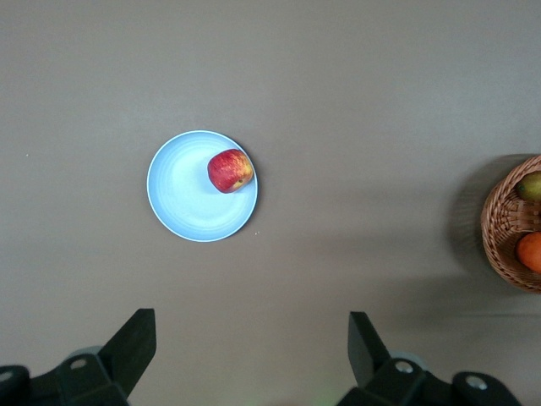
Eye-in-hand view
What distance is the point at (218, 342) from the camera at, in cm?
The point at (218, 342) sits about 65.0 centimeters away.
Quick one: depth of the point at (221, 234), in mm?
Close to 595 millimeters.
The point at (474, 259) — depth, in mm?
Roughly 605 millimeters from the viewpoint.
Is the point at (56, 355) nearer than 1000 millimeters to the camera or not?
Yes
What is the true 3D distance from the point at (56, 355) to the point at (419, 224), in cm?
approx 76.8 centimeters
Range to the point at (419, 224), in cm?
The point at (419, 224) sits about 59.8 centimeters away.
